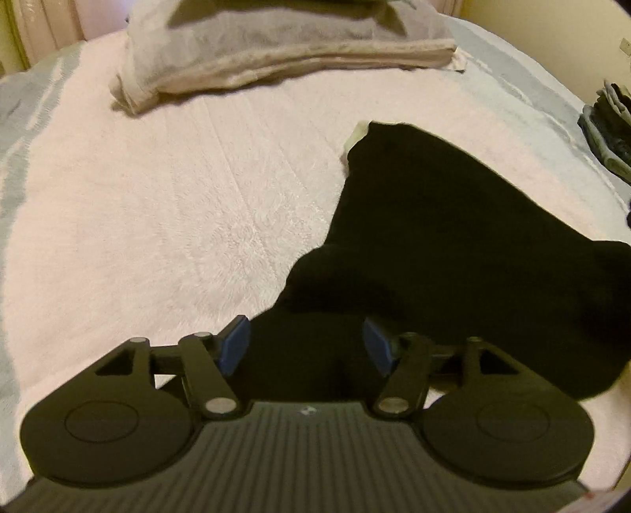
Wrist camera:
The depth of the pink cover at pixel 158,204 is 28 cm.
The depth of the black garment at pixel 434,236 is 27 cm.
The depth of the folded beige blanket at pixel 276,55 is 39 cm.
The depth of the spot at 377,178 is 30 cm.
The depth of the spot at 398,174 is 30 cm.
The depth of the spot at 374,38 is 43 cm.
